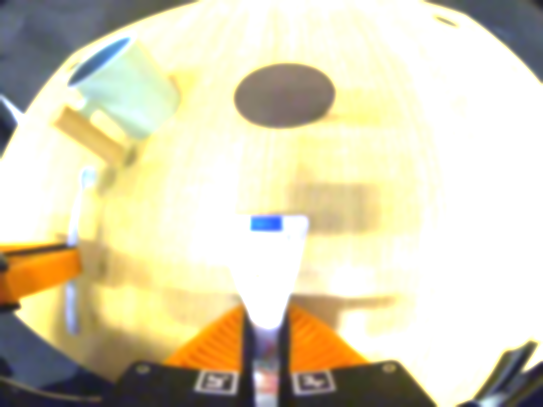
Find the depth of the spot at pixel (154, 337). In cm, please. 13.4
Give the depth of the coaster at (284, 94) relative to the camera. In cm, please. 18.2
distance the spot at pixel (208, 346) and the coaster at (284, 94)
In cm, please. 20.2
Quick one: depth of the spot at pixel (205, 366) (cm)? 7.6
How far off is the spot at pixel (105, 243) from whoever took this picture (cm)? 16.4
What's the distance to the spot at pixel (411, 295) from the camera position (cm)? 12.0
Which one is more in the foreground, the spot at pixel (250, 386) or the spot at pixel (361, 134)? spot at pixel (250, 386)
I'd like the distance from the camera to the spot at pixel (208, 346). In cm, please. 9.3
